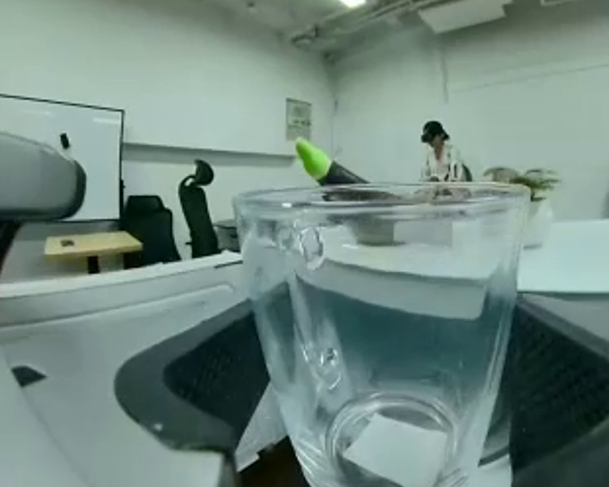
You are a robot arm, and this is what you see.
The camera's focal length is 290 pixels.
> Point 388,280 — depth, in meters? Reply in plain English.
Seen from the camera, point 388,280 lies at a depth of 0.073 m.
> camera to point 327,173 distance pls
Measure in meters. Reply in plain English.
From the lens, point 327,173 is about 0.284 m away.
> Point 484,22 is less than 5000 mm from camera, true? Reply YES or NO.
YES
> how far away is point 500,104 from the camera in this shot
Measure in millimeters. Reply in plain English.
The range from the camera to point 500,104 is 2432 mm.
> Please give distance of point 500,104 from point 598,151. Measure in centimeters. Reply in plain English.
From point 500,104 to point 598,151 it is 116.0 cm.
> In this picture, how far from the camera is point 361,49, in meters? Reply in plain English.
The distance from the camera to point 361,49 is 3.567 m.
